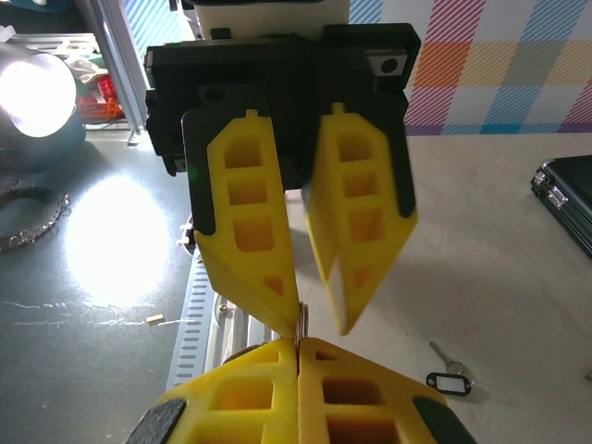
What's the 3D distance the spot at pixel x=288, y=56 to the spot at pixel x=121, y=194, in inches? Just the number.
23.1

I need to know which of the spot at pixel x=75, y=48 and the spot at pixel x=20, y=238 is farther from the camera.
spot at pixel x=75, y=48

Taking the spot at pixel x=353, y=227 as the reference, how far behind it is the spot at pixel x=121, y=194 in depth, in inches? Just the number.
20.4

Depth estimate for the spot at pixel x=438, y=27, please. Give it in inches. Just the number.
25.3

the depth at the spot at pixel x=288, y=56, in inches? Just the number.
4.7

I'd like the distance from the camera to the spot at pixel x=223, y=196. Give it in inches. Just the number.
4.0

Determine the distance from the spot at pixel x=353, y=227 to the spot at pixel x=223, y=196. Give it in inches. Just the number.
1.5

